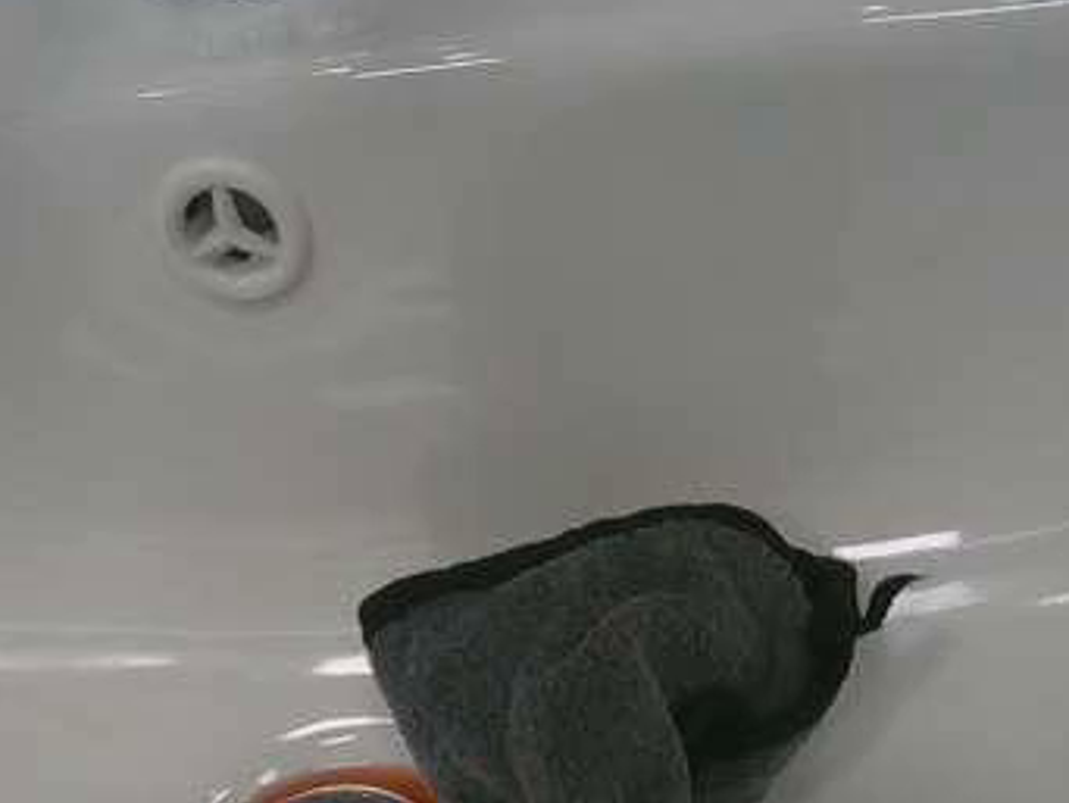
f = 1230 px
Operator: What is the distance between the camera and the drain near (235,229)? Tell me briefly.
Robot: The distance between the lens and the drain near (235,229) is 22cm.
